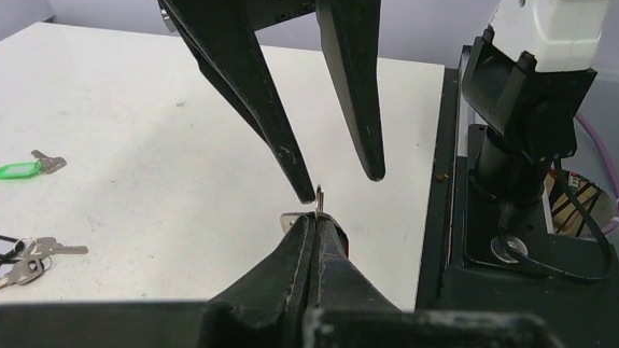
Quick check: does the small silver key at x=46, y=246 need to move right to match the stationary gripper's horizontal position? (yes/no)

Yes.

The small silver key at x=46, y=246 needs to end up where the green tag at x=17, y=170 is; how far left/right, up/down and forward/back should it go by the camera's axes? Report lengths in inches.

3.0 inches to the left, 2.6 inches up, 2.7 inches forward.

